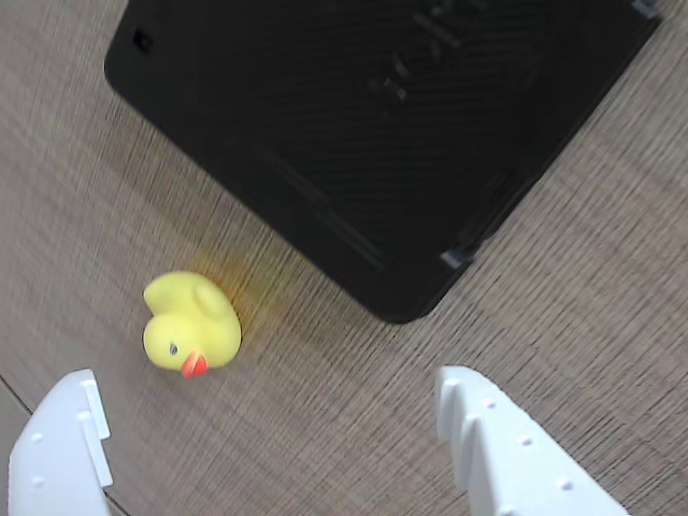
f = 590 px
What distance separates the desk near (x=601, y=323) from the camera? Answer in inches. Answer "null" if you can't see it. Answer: approximately 6 in
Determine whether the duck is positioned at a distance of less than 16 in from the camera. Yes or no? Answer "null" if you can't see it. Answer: yes
